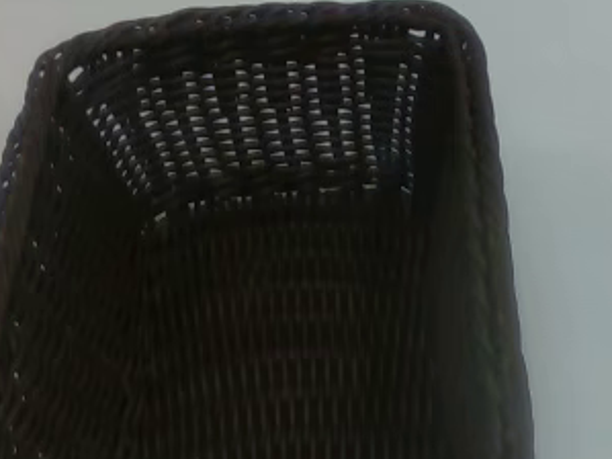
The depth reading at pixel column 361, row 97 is 56 cm.
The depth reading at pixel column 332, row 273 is 55 cm.
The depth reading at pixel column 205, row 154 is 58 cm.
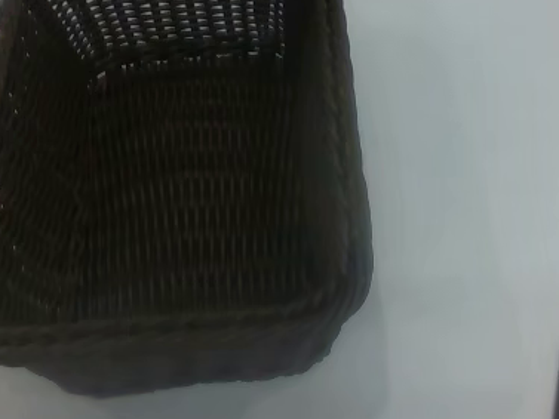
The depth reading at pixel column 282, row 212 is 50 cm.
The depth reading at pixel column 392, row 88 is 57 cm.
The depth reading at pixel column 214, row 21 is 56 cm.
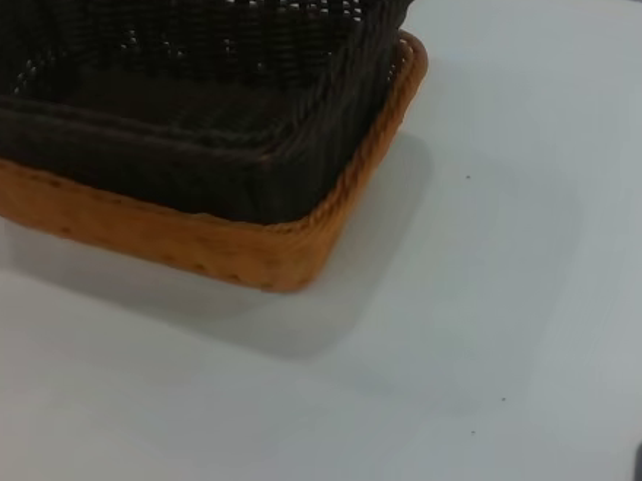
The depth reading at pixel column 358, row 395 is 47 cm.
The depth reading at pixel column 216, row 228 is 46 cm.
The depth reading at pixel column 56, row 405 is 49 cm.
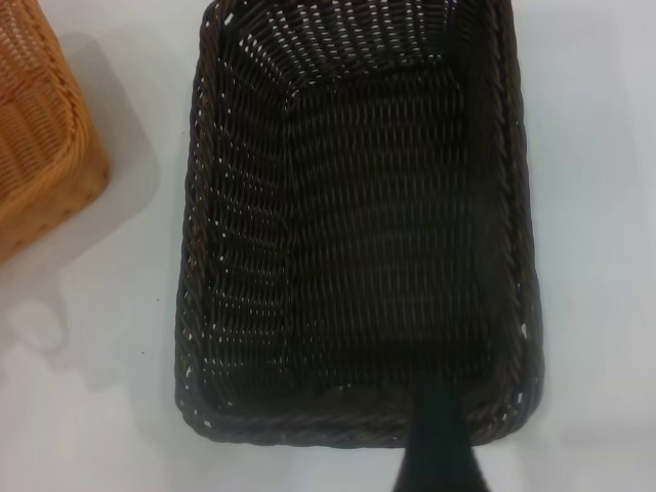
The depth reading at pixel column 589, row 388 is 37 cm.
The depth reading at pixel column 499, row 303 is 32 cm.
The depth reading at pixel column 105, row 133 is 51 cm.
